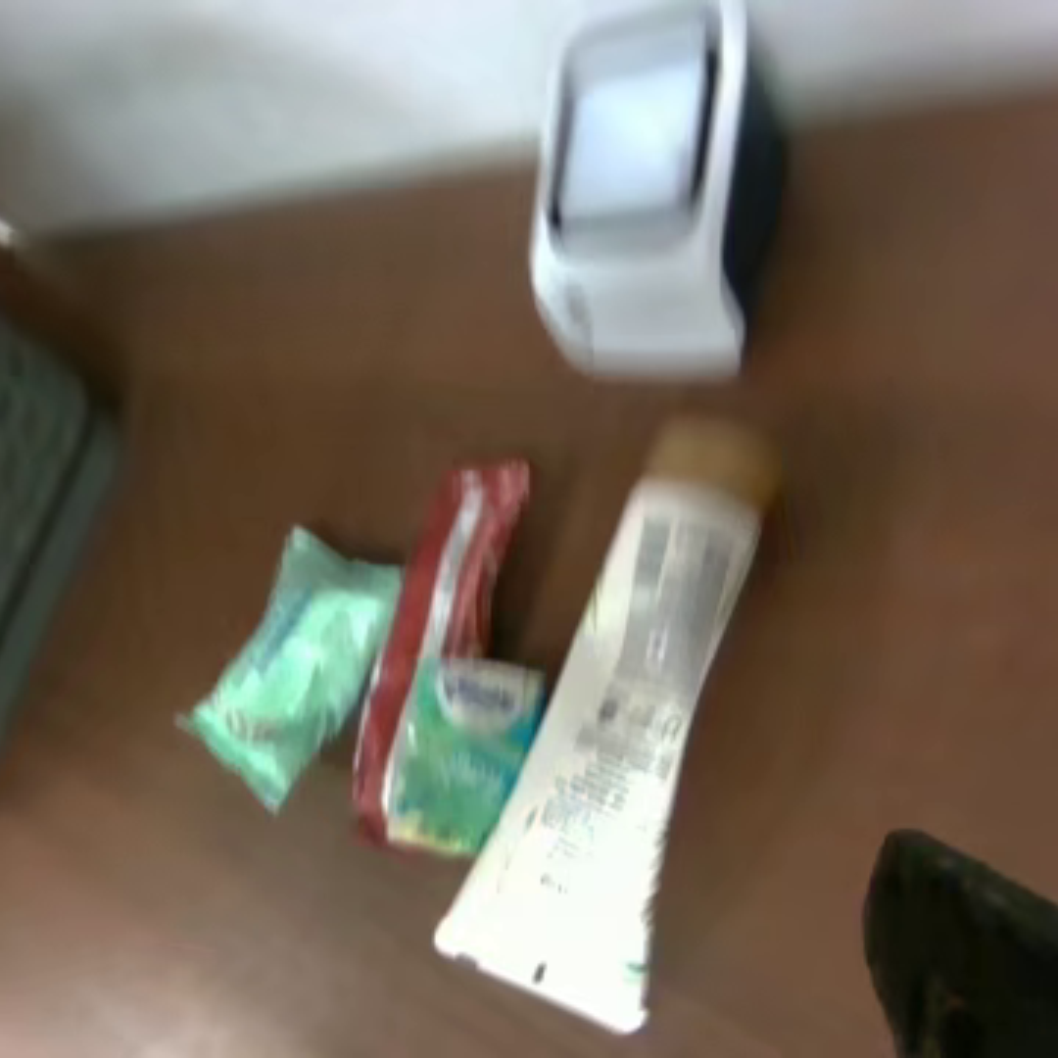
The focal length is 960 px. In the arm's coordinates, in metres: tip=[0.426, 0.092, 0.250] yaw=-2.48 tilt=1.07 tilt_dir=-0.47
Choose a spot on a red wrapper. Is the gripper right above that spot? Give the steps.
Red wrapper: at (442, 618)
Spot straight below the gripper: (942, 981)
Offset right in the image ≈ -0.161 m
Offset up in the image ≈ 0.148 m
Image right, in the arm's axes = (cos(yaw), sin(yaw)) = (cos(-2.48), sin(-2.48)) = (-0.789, -0.614)
Image up, in the arm's axes = (-sin(yaw), cos(yaw)) = (0.614, -0.789)
Move = offset right × image right + offset up × image up = -0.161 × (-0.789, -0.614) + 0.148 × (0.614, -0.789) = (0.218, -0.018) m
New position = tip + move = (0.426, 0.092) + (0.218, -0.018) = (0.644, 0.074) m
Distance to move = √(0.218² + (-0.018)²) = 0.219 m
Lined up (within 0.02 m)? 0.219 ≥ 0.02, so no
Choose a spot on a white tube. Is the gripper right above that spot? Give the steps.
White tube: at (545, 924)
Spot straight below the gripper: (942, 981)
Offset right in the image ≈ -0.119 m
Offset up in the image ≈ 0.021 m
Image right, in the arm's axes = (cos(yaw), sin(yaw)) = (cos(-2.48), sin(-2.48)) = (-0.789, -0.614)
Image up, in the arm's axes = (-sin(yaw), cos(yaw)) = (0.614, -0.789)
Move = offset right × image right + offset up × image up = -0.119 × (-0.789, -0.614) + 0.021 × (0.614, -0.789) = (0.107, 0.056) m
New position = tip + move = (0.426, 0.092) + (0.107, 0.056) = (0.533, 0.148) m
Distance to move = √(0.107² + 0.056²) = 0.121 m
Lined up (within 0.02 m)? 0.121 ≥ 0.02, so no
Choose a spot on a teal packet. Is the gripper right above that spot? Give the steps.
Teal packet: at (271, 715)
Spot straight below the gripper: (942, 981)
Offset right in the image ≈ -0.252 m
Offset up in the image ≈ 0.118 m
Image right, in the arm's axes = (cos(yaw), sin(yaw)) = (cos(-2.48), sin(-2.48)) = (-0.789, -0.614)
Image up, in the arm's axes = (-sin(yaw), cos(yaw)) = (0.614, -0.789)
Move = offset right × image right + offset up × image up = -0.252 × (-0.789, -0.614) + 0.118 × (0.614, -0.789) = (0.271, 0.062) m
New position = tip + move = (0.426, 0.092) + (0.271, 0.062) = (0.697, 0.154) m
Distance to move = √(0.271² + 0.062²) = 0.278 m
Lined up (within 0.02 m)? 0.278 ≥ 0.02, so no
